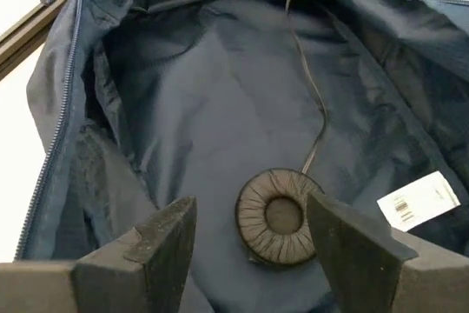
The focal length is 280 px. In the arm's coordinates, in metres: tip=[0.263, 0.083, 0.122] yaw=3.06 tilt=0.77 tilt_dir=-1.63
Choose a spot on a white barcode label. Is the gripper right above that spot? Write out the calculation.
White barcode label: at (419, 200)
Where the gripper would land: (246, 246)
Error right in the picture ≈ 0.145 m
Error up in the picture ≈ 0.037 m
Picture right, in the arm's axes = (cos(yaw), sin(yaw)) = (cos(3.06), sin(3.06)) = (-0.997, 0.082)
Picture up, in the arm's axes = (-sin(yaw), cos(yaw)) = (-0.082, -0.997)
Move = error right × picture right + error up × picture up = 0.145 × (-0.997, 0.082) + 0.037 × (-0.082, -0.997) = (-0.148, -0.025) m
New position = tip + move = (0.263, 0.083) + (-0.148, -0.025) = (0.115, 0.058) m
Distance to move = √((-0.148)² + (-0.025)²) = 0.150 m
Lined up (within 0.02 m)? 0.150 ≥ 0.02, so no
